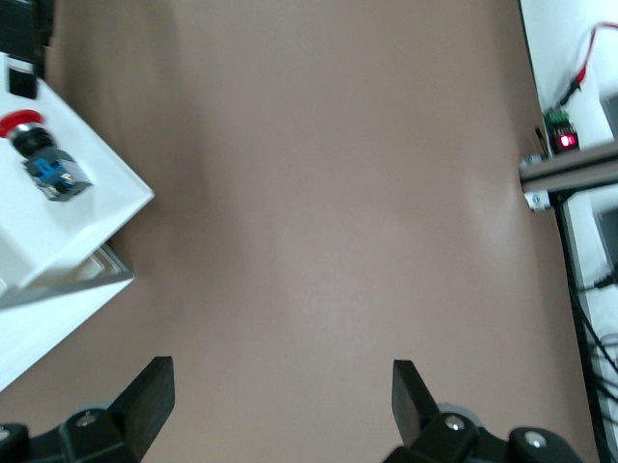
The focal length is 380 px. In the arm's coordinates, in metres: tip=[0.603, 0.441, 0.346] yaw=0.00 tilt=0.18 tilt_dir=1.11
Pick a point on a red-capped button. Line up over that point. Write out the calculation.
Red-capped button: pixel (24, 116)
Where the gripper would land: (281, 287)
Offset right in the image ≈ -0.229 m
Offset up in the image ≈ 0.177 m
Image right, in the arm's axes = (cos(yaw), sin(yaw)) = (cos(0.00), sin(0.00)) = (1.000, 0.000)
Image up, in the arm's axes = (-sin(yaw), cos(yaw)) = (0.000, 1.000)
Move = offset right × image right + offset up × image up = -0.229 × (1.000, 0.000) + 0.177 × (0.000, 1.000) = (-0.229, 0.177) m
Target = tip + move = (0.603, 0.441) + (-0.229, 0.177) = (0.374, 0.618) m
Length of the move = √((-0.229)² + 0.177²) = 0.289 m
Lined up to begin with (within 0.02 m)? 0.289 ≥ 0.02, so no
